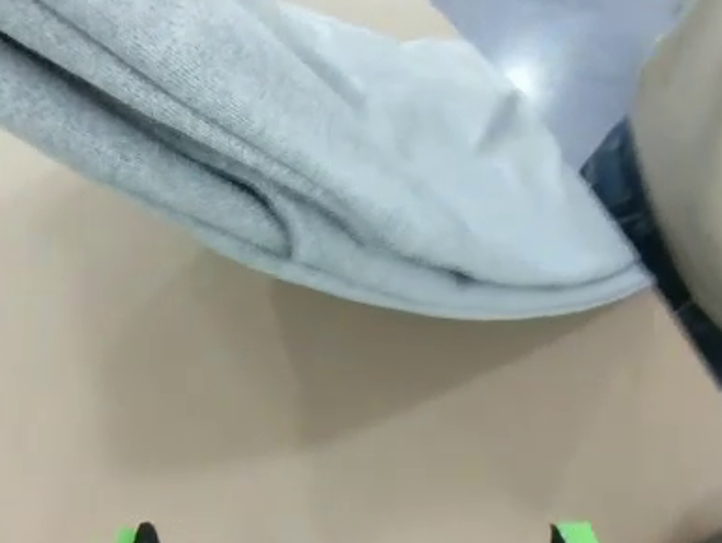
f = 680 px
Checking: how far is the spot at column 444, row 349 from the spot at column 563, row 81 in inches? Reply in plain English.
Roughly 65.3 in in a straight line.

Out of the spot at column 444, row 349 and the spot at column 563, row 81, which one is the farther away? Reply in plain English.
The spot at column 563, row 81, it's more distant.

Is it more than 180 in from the camera to the spot at column 646, row 55? (yes/no)
No

How much distance separates the camera from the spot at column 124, row 502 in inches? Reply in plain English.
Somewhere near 16.6 in.

I want to know how far the spot at column 57, row 347 is from the spot at column 646, row 55. (in inches) Reply in plain English.
My estimate is 85.7 in.

From the camera, how far is the spot at column 57, row 347 in inches? Reply in plain English.
Depth: 18.1 in.

From where this photo was taken, how far away is the spot at column 296, row 382 in inches? Reply in plain English.
It's roughly 19.0 in from the lens.

In this picture, how far from the camera is the spot at column 126, row 403 in inches? Reply in plain English.
About 17.8 in from the camera.

